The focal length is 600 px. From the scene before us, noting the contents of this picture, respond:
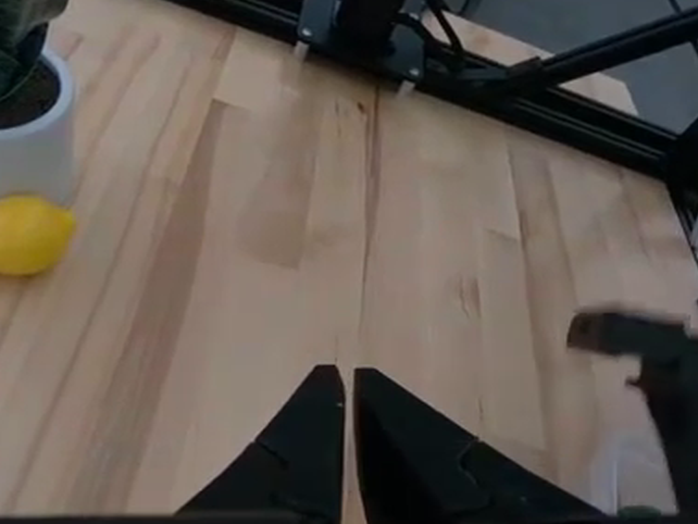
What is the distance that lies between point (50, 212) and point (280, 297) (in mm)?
148

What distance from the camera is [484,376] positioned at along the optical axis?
0.413 meters

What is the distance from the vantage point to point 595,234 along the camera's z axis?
569 millimetres

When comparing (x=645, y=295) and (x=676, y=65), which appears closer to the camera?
(x=645, y=295)

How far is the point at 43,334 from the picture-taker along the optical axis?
1.026 feet

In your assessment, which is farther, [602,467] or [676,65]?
[676,65]

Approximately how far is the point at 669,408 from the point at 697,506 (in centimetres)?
4.5

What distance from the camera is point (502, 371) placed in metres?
0.422

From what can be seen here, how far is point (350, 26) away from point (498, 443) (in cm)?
39.2

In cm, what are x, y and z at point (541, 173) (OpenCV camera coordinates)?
(18.3, -8.4, 59.8)

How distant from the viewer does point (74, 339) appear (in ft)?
1.045

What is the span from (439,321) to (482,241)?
103mm

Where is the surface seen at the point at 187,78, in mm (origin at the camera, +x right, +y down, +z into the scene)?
(-133, -151, 493)

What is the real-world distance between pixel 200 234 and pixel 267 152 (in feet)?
0.346

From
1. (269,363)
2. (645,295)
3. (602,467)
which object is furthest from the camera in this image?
(645,295)

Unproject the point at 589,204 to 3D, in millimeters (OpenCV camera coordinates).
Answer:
(228, -54, 596)

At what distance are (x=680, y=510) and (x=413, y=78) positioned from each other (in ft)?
1.390

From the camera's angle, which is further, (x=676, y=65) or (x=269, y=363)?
(x=676, y=65)

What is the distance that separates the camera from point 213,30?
548 millimetres

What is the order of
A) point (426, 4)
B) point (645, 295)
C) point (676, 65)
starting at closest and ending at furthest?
point (645, 295), point (426, 4), point (676, 65)

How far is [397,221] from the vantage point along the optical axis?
1.571ft

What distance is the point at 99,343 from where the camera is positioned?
1.058ft

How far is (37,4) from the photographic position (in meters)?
0.260
